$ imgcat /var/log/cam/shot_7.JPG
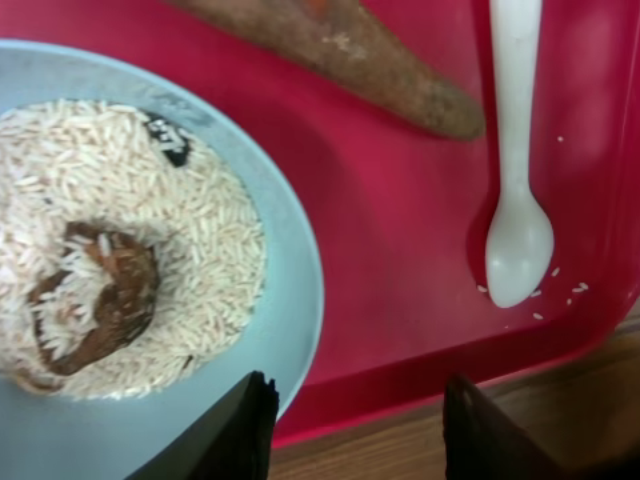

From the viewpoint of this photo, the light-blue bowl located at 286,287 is 138 mm away.
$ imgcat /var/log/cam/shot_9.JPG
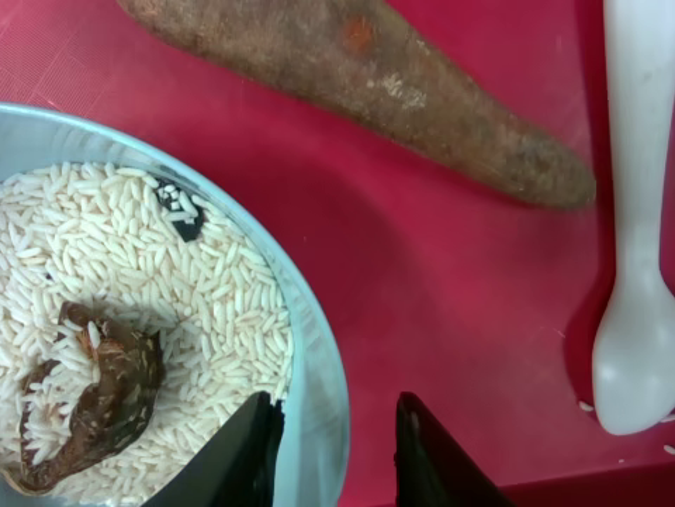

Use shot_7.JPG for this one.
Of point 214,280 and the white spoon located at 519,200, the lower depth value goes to point 214,280.
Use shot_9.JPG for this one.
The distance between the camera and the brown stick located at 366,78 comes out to 92 mm.
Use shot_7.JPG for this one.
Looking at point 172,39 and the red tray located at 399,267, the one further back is the red tray located at 399,267.
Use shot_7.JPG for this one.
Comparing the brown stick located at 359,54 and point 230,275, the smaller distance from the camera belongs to the brown stick located at 359,54.
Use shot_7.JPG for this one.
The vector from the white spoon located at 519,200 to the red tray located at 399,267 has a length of 56 mm.
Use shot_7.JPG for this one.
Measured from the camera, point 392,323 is 181 mm away.
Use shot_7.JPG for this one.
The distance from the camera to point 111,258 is 119 mm.
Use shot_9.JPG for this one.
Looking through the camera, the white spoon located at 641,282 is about 131 mm away.
